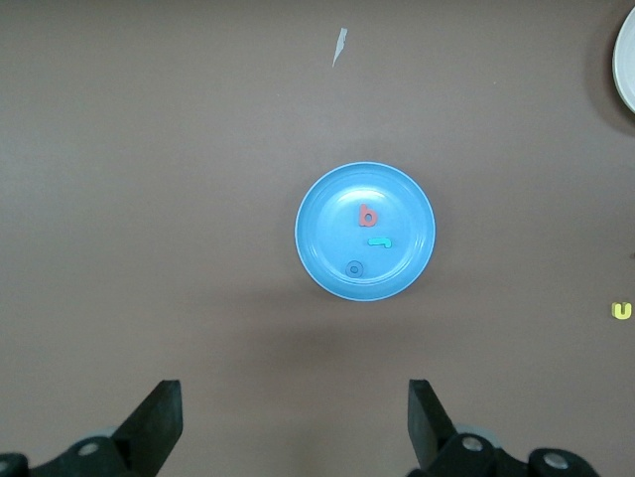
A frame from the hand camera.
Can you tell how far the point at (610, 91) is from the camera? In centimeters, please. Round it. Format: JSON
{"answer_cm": 53}

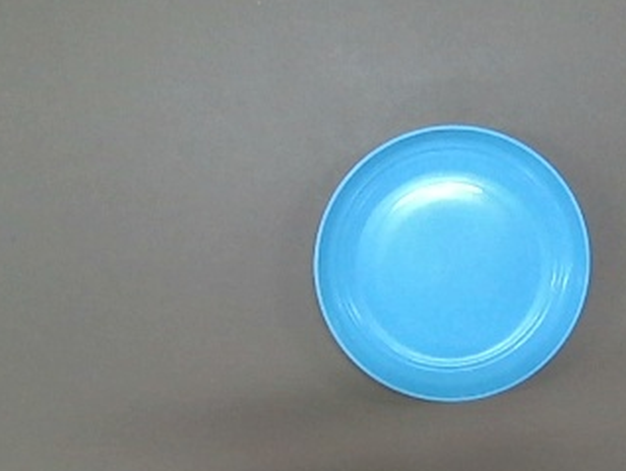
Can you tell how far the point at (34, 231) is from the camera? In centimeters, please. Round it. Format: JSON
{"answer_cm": 59}

